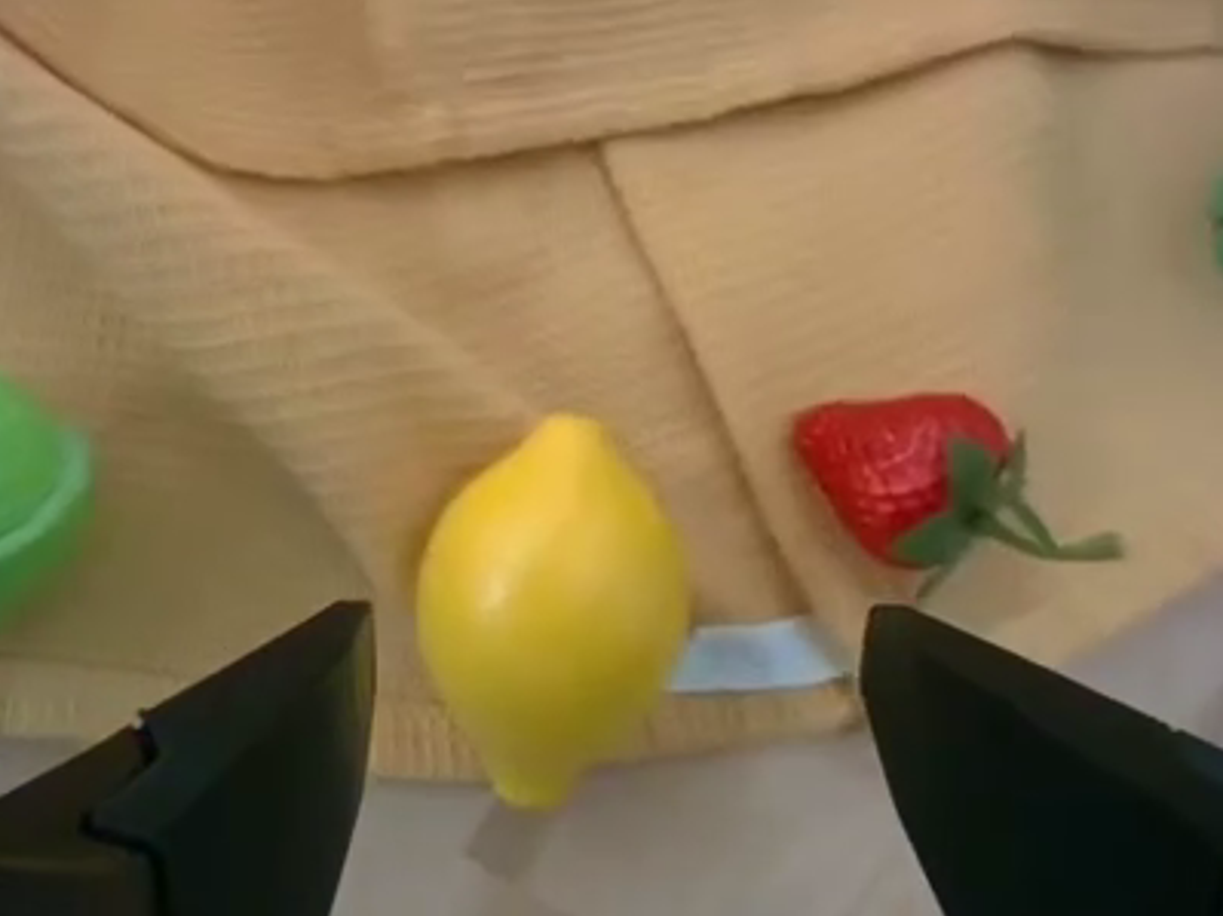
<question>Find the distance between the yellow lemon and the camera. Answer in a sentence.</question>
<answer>The yellow lemon appears at a camera distance of 14.9 cm.</answer>
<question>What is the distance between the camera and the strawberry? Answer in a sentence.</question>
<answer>In this image, the depth of the strawberry is roughly 16.6 cm.</answer>
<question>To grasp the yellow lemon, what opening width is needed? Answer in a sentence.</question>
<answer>A grasp on the yellow lemon requires a jaw opening of about 4.5 cm.</answer>
